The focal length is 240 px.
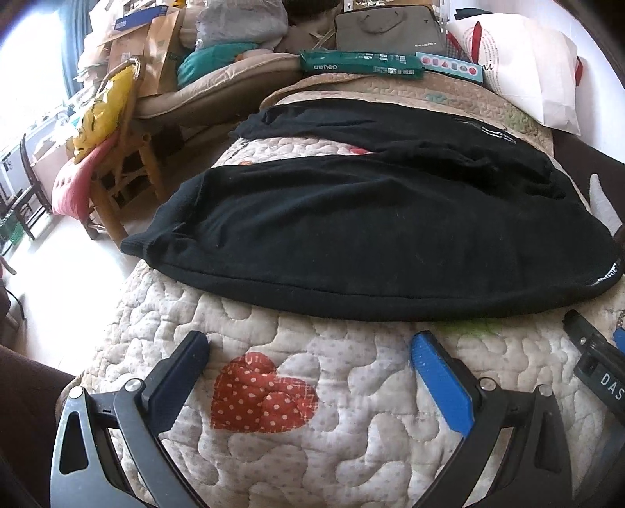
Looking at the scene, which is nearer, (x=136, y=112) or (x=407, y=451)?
(x=407, y=451)

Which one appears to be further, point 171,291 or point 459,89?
point 459,89

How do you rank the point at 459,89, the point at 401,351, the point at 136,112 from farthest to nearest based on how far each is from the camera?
the point at 136,112 > the point at 459,89 > the point at 401,351

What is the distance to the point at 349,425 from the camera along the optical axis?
0.080 metres

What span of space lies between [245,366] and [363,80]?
654 millimetres

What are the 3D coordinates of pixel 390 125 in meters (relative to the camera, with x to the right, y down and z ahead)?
(0.106, -0.181, 0.267)

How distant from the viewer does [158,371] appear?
0.231 ft

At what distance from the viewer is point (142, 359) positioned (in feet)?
0.329

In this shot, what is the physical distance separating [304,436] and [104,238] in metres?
1.051

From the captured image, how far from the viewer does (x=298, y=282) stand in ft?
0.385

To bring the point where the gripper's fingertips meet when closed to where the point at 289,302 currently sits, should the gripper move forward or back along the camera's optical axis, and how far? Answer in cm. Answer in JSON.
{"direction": "back", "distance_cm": 2.1}

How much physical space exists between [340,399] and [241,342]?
0.051m

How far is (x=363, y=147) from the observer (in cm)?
23.0

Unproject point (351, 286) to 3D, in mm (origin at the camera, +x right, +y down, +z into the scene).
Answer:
(20, 12, 115)

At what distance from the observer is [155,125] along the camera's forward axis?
0.575m

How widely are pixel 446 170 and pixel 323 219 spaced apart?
13.9 centimetres

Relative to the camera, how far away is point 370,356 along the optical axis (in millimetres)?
99

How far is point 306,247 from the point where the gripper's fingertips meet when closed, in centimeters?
4.3

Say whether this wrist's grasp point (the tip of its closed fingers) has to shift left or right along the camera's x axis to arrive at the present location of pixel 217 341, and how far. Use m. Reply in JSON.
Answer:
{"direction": "left", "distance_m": 0.044}

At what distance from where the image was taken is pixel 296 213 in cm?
15.3

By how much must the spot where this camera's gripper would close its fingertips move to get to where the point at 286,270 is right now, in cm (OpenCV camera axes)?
(-1.2, -3.1, -0.6)

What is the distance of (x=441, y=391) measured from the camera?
7.1cm

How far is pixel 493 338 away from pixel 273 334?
0.114 m

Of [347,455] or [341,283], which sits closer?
[347,455]

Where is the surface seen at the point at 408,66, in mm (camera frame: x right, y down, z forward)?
(242, -483, 406)

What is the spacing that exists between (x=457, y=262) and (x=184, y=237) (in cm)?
17.0

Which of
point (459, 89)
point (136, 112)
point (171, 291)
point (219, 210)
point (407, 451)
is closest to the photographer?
point (407, 451)
